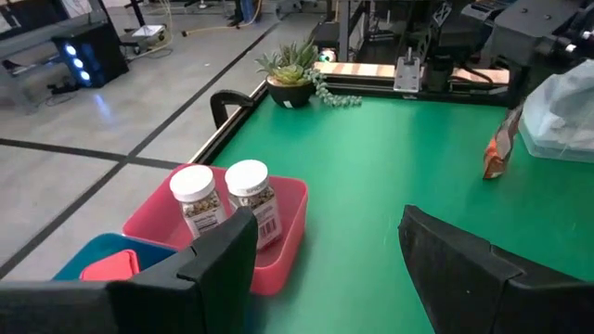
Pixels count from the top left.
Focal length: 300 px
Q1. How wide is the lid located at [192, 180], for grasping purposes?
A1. I'd estimate 46 mm.

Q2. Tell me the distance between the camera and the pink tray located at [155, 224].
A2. Approximately 369 mm.

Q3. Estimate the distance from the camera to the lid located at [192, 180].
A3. I'd estimate 330 mm.

